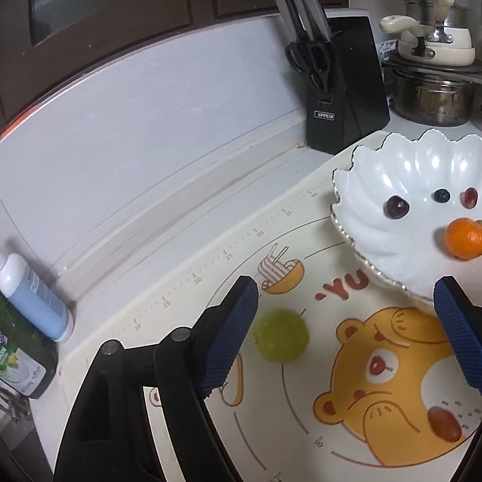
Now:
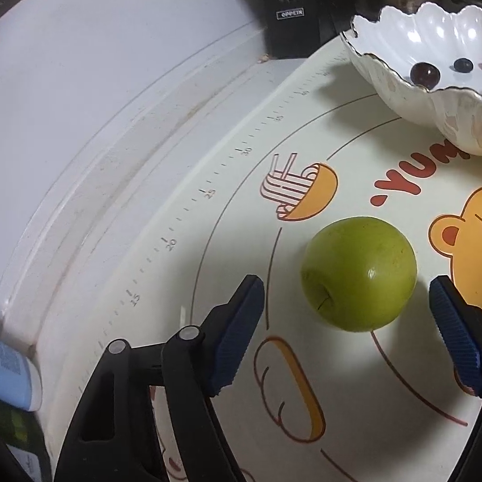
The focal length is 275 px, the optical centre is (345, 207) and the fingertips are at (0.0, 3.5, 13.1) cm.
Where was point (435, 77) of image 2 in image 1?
[404, 209]
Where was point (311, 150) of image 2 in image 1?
[298, 248]
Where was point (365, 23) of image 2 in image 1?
[365, 151]
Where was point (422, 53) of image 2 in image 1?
[411, 181]
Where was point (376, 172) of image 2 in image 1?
[328, 277]
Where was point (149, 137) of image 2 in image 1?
[198, 194]
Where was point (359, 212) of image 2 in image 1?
[304, 302]
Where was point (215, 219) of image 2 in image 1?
[227, 275]
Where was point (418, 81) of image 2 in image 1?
[390, 212]
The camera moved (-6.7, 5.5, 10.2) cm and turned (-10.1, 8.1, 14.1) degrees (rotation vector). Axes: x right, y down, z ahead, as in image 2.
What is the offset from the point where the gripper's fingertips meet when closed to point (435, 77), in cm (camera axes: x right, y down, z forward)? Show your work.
In image 1: (404, 209)
Lens distortion: too large to triangulate
Estimated depth ≈ 22.0 cm
Right of the camera ≈ 8.1 cm
Down from the camera ≈ -11.8 cm
Offset = (right, down, depth) − fingertips = (8.1, -11.8, 22.0) − (0.0, 3.5, 13.1) = (8.1, -15.3, 8.9) cm
Is that point where the fingertips would close? no
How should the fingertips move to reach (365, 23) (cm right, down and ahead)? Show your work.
In image 1: (365, 151)
Lens distortion: too large to triangulate
Estimated depth ≈ 22.5 cm
Right of the camera ≈ 1.9 cm
Down from the camera ≈ -18.0 cm
Offset = (right, down, depth) − fingertips = (1.9, -18.0, 22.5) − (0.0, 3.5, 13.1) = (1.9, -21.5, 9.4) cm
Is that point where the fingertips would close? no
